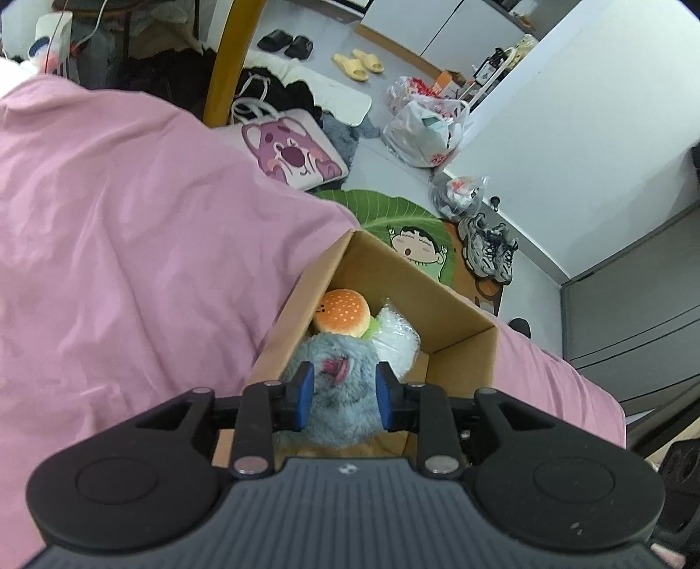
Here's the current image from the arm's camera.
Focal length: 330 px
Please tell me whether the surface at (x=427, y=129) or the surface at (x=382, y=121) is farther from the camera.
A. the surface at (x=382, y=121) B. the surface at (x=427, y=129)
A. the surface at (x=382, y=121)
Give me the range from the camera to the surface at (x=432, y=514).
A. 5cm B. 10cm
A. 5cm
Report the point-to-point distance between the surface at (x=289, y=240) and the surface at (x=432, y=514).
A. 14cm B. 28cm C. 7cm
B. 28cm
Could you estimate how much farther the surface at (x=308, y=247) is from the camera than the surface at (x=130, y=408)?
A. 6cm B. 12cm C. 22cm
B. 12cm
What's the depth to the surface at (x=380, y=20)?
A. 315cm B. 158cm
B. 158cm
What distance separates the surface at (x=289, y=240) from the camera?
A. 30cm B. 14cm
A. 30cm
